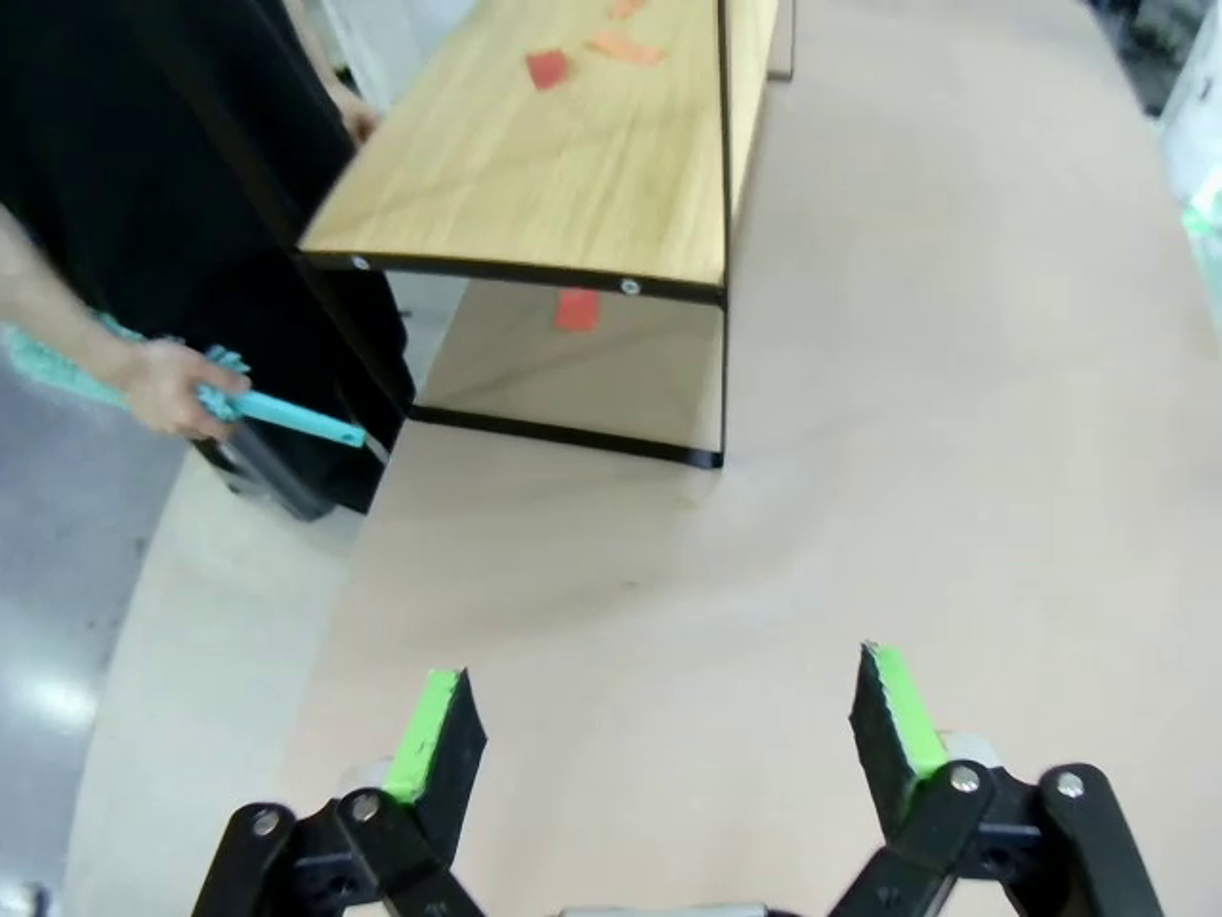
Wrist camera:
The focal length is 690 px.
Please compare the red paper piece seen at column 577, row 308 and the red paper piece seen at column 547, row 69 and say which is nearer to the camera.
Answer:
That would be the red paper piece seen at column 547, row 69.
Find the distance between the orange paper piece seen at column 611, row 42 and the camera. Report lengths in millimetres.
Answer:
The orange paper piece seen at column 611, row 42 sits about 345mm away.
